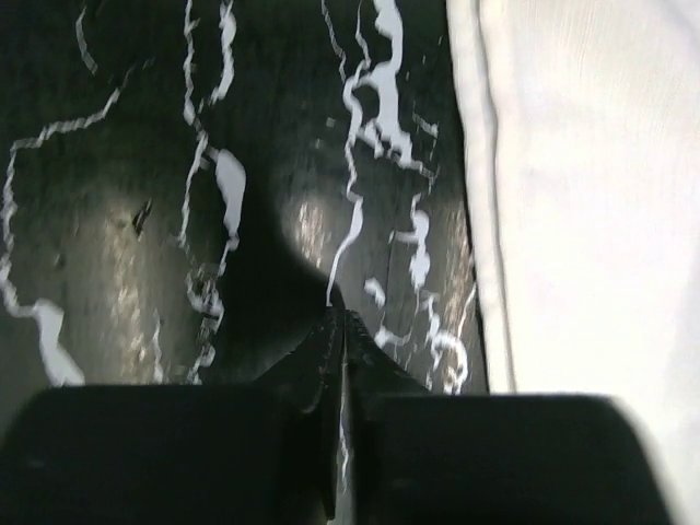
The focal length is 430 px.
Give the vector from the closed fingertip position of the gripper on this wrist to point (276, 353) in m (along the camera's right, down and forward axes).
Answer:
(-0.026, 0.013, 0.008)

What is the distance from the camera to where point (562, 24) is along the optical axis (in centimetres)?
15.6

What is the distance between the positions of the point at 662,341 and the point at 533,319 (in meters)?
0.082

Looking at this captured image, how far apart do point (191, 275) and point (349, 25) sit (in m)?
0.097

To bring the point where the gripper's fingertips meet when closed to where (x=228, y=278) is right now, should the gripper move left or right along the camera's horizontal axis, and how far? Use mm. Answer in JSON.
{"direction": "left", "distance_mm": 40}

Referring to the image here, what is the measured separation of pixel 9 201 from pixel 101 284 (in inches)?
1.33

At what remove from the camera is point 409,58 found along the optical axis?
145 millimetres

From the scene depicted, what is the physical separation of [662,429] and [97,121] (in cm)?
29.3

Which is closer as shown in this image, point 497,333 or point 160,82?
point 160,82

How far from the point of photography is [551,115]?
163mm

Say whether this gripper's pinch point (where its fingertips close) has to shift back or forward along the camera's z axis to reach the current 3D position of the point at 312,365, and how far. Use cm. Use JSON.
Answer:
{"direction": "back", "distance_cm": 5.6}

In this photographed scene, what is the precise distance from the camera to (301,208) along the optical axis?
147mm

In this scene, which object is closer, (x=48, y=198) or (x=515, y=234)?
(x=48, y=198)

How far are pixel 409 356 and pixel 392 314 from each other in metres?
0.020

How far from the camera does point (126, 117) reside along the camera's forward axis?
126 millimetres

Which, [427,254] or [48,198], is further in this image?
[427,254]

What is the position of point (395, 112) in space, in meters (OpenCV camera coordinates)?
(0.015, -0.054, 0.148)

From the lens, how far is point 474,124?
155 millimetres

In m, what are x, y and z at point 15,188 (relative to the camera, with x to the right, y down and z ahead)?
(-0.097, -0.023, 0.122)

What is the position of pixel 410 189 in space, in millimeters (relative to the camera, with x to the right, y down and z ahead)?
(22, -28, 156)

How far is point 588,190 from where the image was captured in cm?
17.5

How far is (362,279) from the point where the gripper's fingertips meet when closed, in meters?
0.019

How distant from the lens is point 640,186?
0.183 m

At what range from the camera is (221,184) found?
0.138 metres

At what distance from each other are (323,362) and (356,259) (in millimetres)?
66
